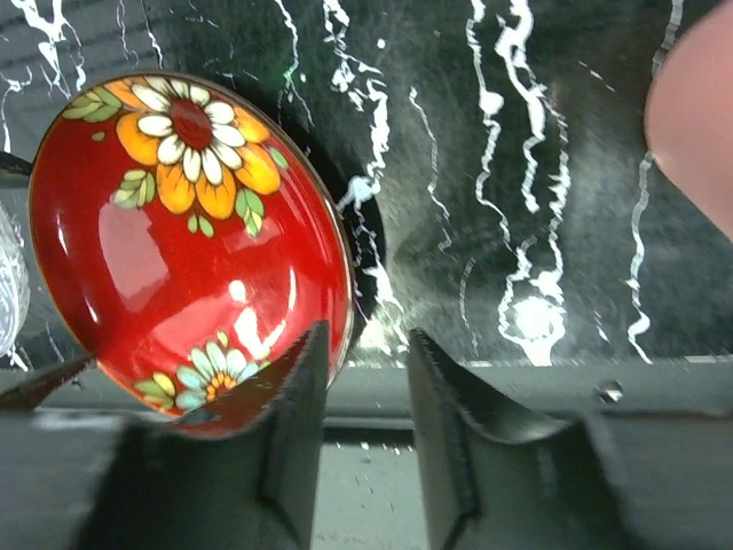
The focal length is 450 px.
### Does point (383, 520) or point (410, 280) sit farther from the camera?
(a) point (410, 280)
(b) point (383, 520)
(b)

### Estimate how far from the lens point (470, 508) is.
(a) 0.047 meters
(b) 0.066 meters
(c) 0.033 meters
(b)

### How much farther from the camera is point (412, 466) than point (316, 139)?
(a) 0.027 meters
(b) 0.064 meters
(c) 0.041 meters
(c)

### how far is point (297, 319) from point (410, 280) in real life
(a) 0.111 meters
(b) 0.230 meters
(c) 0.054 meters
(c)

